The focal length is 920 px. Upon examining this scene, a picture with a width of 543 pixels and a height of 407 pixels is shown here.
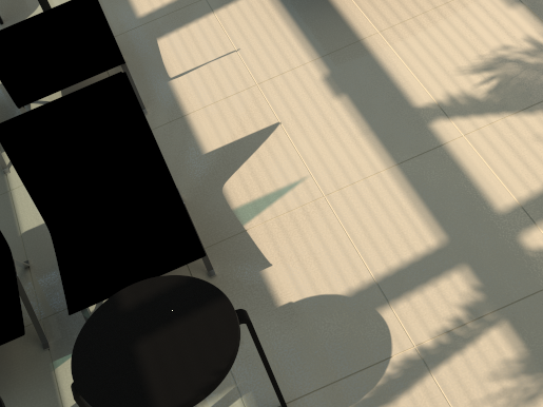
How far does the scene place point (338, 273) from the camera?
457cm

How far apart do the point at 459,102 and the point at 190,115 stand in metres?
1.62

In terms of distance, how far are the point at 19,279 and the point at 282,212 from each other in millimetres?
1416

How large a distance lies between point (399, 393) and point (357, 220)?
43.2 inches

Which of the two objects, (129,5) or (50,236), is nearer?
(50,236)

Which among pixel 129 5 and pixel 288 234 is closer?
pixel 288 234

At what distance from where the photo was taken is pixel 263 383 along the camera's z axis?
4207 mm

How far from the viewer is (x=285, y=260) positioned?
4.71 meters

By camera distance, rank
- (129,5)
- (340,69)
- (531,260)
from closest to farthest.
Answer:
(531,260) → (340,69) → (129,5)

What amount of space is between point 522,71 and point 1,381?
3298 mm

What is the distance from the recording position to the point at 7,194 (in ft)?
18.5

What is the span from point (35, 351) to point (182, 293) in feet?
4.58

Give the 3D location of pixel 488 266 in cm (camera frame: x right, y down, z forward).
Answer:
(104, 30, 438)

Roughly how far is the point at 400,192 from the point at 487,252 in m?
0.63

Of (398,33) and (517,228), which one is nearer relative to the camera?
(517,228)

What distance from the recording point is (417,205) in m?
4.77

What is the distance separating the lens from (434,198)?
15.7 feet

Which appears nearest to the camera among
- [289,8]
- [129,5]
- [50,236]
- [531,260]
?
[531,260]

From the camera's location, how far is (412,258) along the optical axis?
178 inches

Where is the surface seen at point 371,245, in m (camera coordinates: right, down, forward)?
(0.51, 0.21, 4.65)

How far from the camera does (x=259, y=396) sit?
416 cm

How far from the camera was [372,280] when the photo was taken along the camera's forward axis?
448 cm

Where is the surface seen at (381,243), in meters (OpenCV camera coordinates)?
(0.55, 0.20, 4.64)
